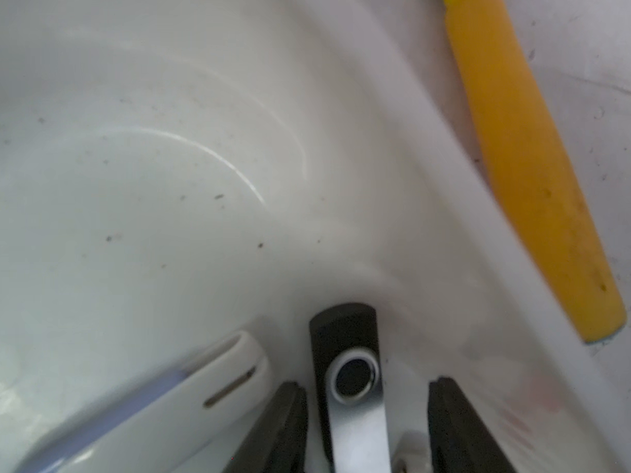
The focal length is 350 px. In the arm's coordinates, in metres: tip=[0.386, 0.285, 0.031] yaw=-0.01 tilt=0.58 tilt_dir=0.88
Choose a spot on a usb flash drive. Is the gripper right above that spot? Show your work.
Usb flash drive: pixel (350, 397)
Where the gripper would land: (364, 395)
Gap right in the image ≈ -0.004 m
Gap up in the image ≈ 0.000 m
Image right, in the arm's axes = (cos(yaw), sin(yaw)) = (cos(-0.01), sin(-0.01)) = (1.000, -0.010)
Image up, in the arm's axes = (-sin(yaw), cos(yaw)) = (0.010, 1.000)
Move = gap right * image right + gap up * image up = -0.004 * (1.000, -0.010) + 0.000 * (0.010, 1.000) = (-0.004, 0.000) m
Target = tip + move = (0.386, 0.285) + (-0.004, 0.000) = (0.382, 0.285) m
Distance to move = sqrt((-0.004)^2 + 0.000^2) = 0.004 m
Lined up (within 0.02 m)? 0.004 < 0.02, so yes
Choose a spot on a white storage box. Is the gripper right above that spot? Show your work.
White storage box: pixel (144, 112)
Where the gripper would land: (364, 395)
Gap right in the image ≈ -0.054 m
Gap up in the image ≈ 0.069 m
Image right, in the arm's axes = (cos(yaw), sin(yaw)) = (cos(-0.01), sin(-0.01)) = (1.000, -0.010)
Image up, in the arm's axes = (-sin(yaw), cos(yaw)) = (0.010, 1.000)
Move = gap right * image right + gap up * image up = -0.054 * (1.000, -0.010) + 0.069 * (0.010, 1.000) = (-0.053, 0.070) m
Target = tip + move = (0.386, 0.285) + (-0.053, 0.070) = (0.333, 0.355) m
Distance to move = sqrt((-0.053)^2 + 0.070^2) = 0.088 m
Lined up (within 0.02 m)? 0.088 >= 0.02, so no
